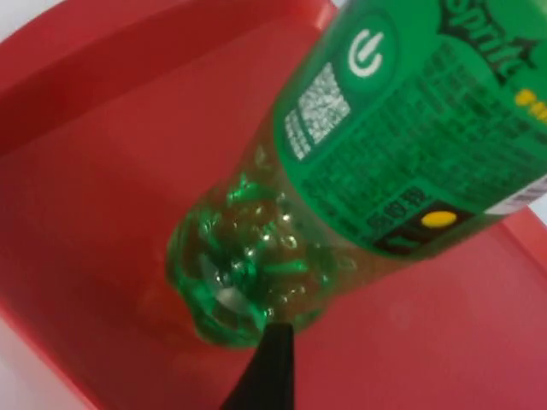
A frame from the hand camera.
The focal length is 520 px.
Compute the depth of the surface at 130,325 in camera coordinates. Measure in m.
0.182 m.
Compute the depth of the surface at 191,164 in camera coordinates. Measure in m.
0.225 m.
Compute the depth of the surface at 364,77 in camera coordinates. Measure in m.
0.099 m.
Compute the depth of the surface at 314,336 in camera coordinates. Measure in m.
0.214 m.
